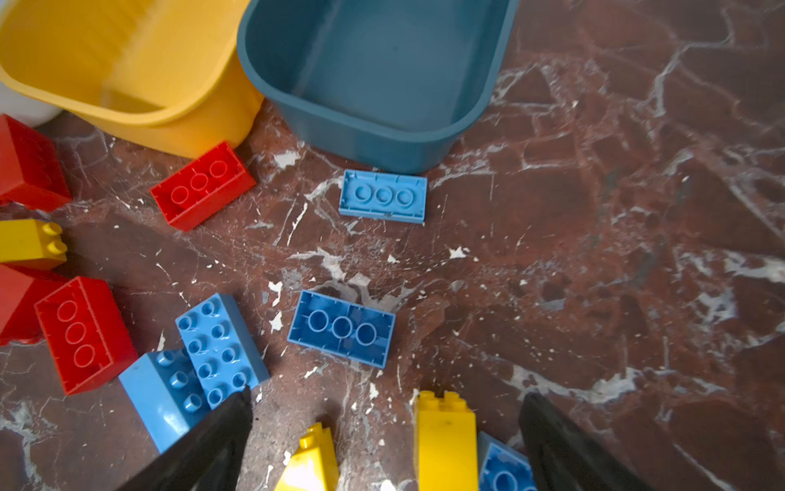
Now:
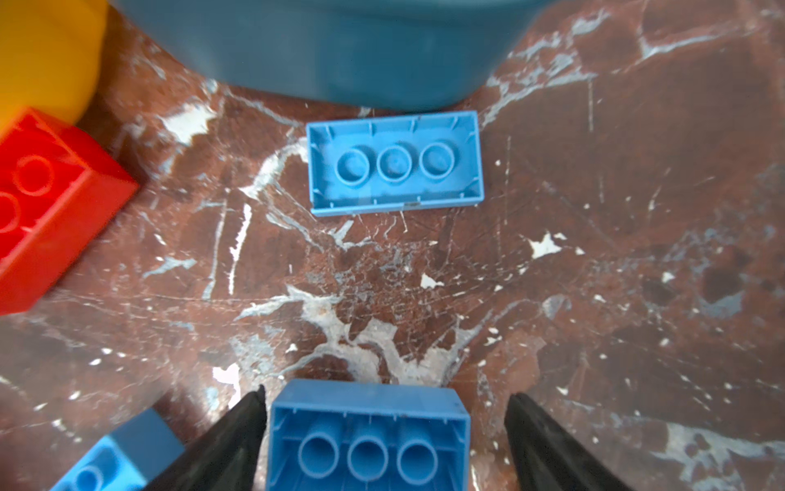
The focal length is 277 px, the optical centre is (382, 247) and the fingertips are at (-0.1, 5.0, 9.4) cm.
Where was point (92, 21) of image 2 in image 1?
[256, 107]
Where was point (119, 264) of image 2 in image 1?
[234, 219]
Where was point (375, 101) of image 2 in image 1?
[380, 165]
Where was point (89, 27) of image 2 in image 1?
[254, 110]
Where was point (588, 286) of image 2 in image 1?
[478, 278]
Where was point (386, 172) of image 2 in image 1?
[378, 199]
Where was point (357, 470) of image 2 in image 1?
[336, 332]
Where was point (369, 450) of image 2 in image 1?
[343, 324]
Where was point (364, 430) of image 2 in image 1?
[343, 313]
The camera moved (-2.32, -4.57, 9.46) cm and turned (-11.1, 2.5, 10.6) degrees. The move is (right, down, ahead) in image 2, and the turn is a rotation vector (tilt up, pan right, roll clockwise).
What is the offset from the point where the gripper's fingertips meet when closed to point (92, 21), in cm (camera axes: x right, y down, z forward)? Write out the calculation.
In image 1: (256, 107)
Lens distortion: small, but non-square pixels can throw off triangulation
Estimated depth ≈ 10.7 cm
Right of the camera ≈ -11.2 cm
Down from the camera ≈ -8.2 cm
From the fingertips = (right, down, depth) − fingertips = (-11.2, -8.2, 10.7) − (-0.1, 5.0, 9.4) = (-11.1, -13.2, 1.3) cm
Is that point where the fingertips would close? no
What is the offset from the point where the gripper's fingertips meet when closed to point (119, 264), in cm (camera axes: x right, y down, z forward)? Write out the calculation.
In image 1: (234, 219)
Lens distortion: small
Without the rotation = (234, 219) rotated by (11.1, -2.5, -10.6) degrees = (205, 193)
Shift in x = 205 − 119 = 86 px
Pixels from centre = 205 − 382 = -177 px
Depth = (focal length × move right − pixels from centre × move ahead) ÷ shift = (277 × (-2.32) − (-177) × 9.46) ÷ 86 = (-642.64 − (-1674.42)) ÷ 86 = 1031.78 ÷ 86 = 12.0 cm
Right of the camera = (x − centre x) × depth ÷ focal length = (119 − 382) × 12.0 ÷ 277 = -11.4 cm
Down from the camera = (y − centre y) × depth ÷ focal length = (264 − 247) × 12.0 ÷ 277 = 0.7 cm
From the fingertips = (right, down, depth) − fingertips = (-11.4, 0.7, 12.0) − (-0.1, 5.0, 9.4) = (-11.3, -4.3, 2.6) cm
Is that point where the fingertips would close? no
